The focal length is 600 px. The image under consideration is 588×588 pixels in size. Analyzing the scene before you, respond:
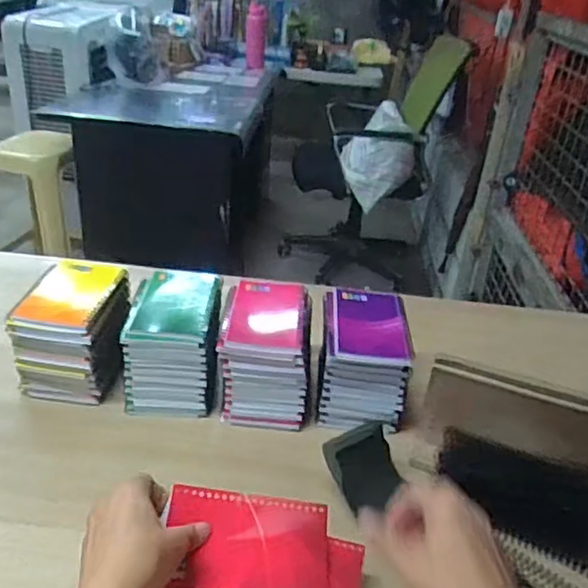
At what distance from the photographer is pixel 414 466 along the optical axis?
2.221 feet

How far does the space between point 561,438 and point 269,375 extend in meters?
0.319

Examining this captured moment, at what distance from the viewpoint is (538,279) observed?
1.695 m

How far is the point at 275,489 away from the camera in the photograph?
0.644m

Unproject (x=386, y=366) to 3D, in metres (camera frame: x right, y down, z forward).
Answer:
(0.103, 0.081, 0.670)

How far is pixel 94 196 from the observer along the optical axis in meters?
2.670

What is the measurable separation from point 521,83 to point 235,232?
1.408m

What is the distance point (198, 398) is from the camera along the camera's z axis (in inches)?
28.08

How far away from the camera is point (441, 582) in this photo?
0.401 meters

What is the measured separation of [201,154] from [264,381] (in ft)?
6.416

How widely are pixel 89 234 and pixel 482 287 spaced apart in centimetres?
174.0

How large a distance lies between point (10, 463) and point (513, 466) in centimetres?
52.8

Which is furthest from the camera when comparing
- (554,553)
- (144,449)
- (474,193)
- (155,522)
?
(474,193)

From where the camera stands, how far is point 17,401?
0.734 m

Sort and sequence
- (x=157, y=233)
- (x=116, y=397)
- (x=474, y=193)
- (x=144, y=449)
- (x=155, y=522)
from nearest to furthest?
1. (x=155, y=522)
2. (x=144, y=449)
3. (x=116, y=397)
4. (x=474, y=193)
5. (x=157, y=233)

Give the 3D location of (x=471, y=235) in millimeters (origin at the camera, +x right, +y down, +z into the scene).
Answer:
(715, -235, 2423)

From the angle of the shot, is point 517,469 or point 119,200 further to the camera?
point 119,200

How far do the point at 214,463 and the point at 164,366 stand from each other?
12.3 centimetres

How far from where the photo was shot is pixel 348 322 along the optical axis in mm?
714

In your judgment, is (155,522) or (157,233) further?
(157,233)

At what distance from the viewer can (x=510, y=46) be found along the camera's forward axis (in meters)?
2.093

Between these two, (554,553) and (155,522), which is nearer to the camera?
(155,522)

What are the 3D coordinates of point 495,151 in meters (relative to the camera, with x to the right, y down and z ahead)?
(0.732, -0.519, 2.179)
